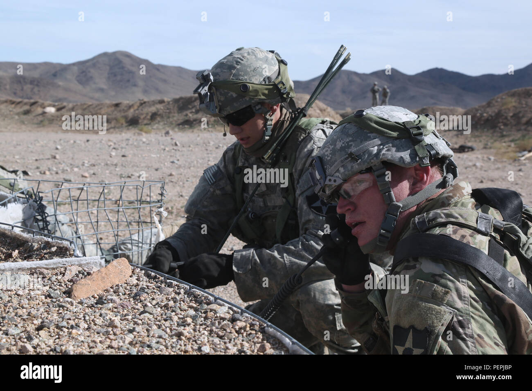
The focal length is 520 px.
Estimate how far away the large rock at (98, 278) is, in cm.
237.1
